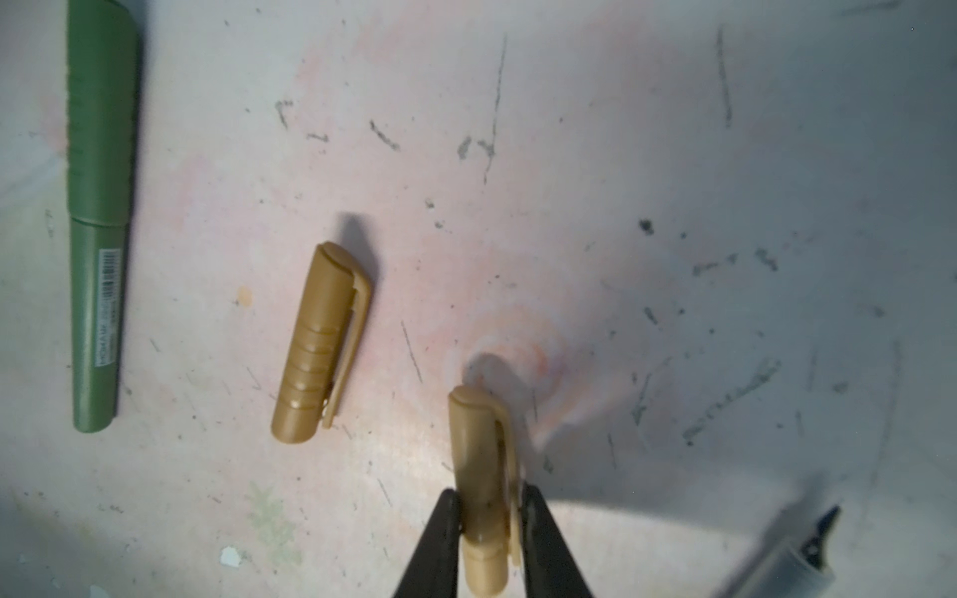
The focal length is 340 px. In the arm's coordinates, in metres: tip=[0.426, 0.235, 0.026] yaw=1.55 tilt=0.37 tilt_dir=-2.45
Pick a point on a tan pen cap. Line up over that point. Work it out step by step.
Tan pen cap: pixel (337, 293)
Spot straight below the gripper: (483, 506)
Error right in the picture ≈ -0.040 m
Error up in the picture ≈ 0.055 m
Picture right, in the arm's axes = (cos(yaw), sin(yaw)) = (cos(1.55), sin(1.55)) = (0.021, 1.000)
Picture up, in the arm's axes = (-sin(yaw), cos(yaw)) = (-1.000, 0.021)
Move = error right * picture right + error up * picture up = -0.040 * (0.021, 1.000) + 0.055 * (-1.000, 0.021) = (-0.056, -0.039) m
Target = tip + move = (0.426, 0.235) + (-0.056, -0.039) = (0.370, 0.196) m
Distance to move = sqrt((-0.056)^2 + (-0.039)^2) = 0.068 m
Already lined up (within 0.02 m)? 0.068 >= 0.02, so no
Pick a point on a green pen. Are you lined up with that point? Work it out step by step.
Green pen: pixel (101, 28)
Spot straight below the gripper: (483, 506)
Error right in the picture ≈ -0.104 m
Error up in the picture ≈ 0.121 m
Picture right, in the arm's axes = (cos(yaw), sin(yaw)) = (cos(1.55), sin(1.55)) = (0.021, 1.000)
Picture up, in the arm's axes = (-sin(yaw), cos(yaw)) = (-1.000, 0.021)
Move = error right * picture right + error up * picture up = -0.104 * (0.021, 1.000) + 0.121 * (-1.000, 0.021) = (-0.123, -0.101) m
Target = tip + move = (0.426, 0.235) + (-0.123, -0.101) = (0.303, 0.134) m
Distance to move = sqrt((-0.123)^2 + (-0.101)^2) = 0.159 m
Lined up (within 0.02 m)? 0.159 >= 0.02, so no
